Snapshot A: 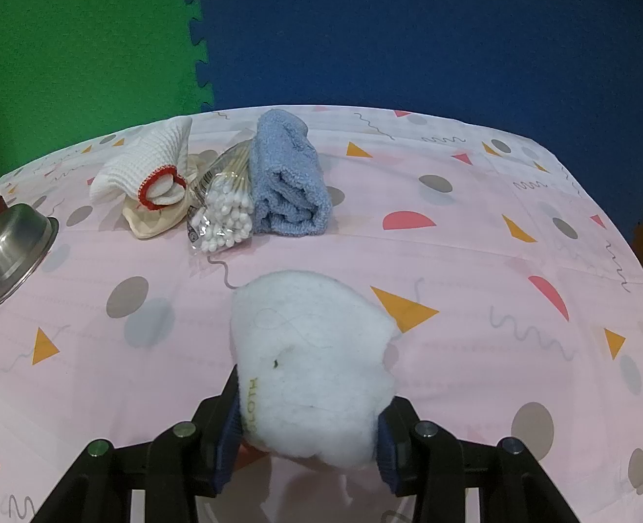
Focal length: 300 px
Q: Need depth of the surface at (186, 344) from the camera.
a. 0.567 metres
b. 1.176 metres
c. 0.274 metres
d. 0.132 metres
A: d.
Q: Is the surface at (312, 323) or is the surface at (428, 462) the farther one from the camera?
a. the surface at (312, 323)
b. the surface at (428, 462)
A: a.
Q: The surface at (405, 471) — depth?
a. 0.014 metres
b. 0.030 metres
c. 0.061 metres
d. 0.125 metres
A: c.
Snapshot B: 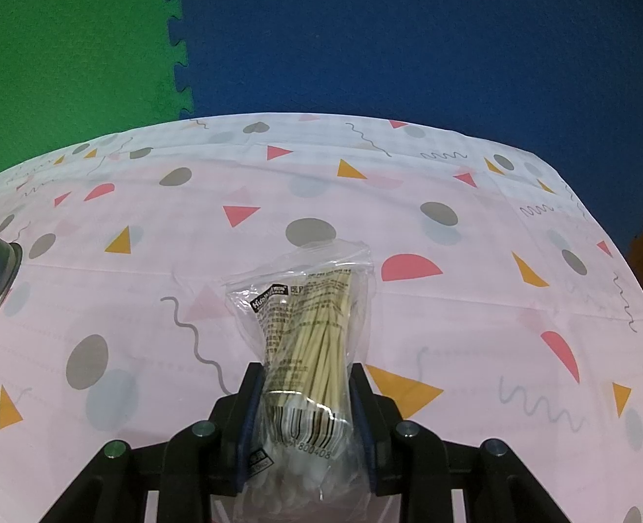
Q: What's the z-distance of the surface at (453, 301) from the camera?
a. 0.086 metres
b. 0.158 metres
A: b.
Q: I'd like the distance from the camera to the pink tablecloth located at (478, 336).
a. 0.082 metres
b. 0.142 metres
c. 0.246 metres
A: b.
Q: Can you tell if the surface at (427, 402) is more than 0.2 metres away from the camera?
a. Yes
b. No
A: b.
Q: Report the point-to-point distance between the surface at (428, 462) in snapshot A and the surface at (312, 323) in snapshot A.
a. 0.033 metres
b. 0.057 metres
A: b.
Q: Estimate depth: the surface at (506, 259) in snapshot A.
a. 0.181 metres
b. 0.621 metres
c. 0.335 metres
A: a.
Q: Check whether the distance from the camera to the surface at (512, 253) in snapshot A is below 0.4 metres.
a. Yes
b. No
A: a.
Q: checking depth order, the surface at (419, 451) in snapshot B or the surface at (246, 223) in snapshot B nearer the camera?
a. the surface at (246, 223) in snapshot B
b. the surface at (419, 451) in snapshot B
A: b.
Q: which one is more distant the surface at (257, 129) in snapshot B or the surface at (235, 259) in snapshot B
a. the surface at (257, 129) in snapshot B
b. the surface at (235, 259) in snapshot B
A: a.
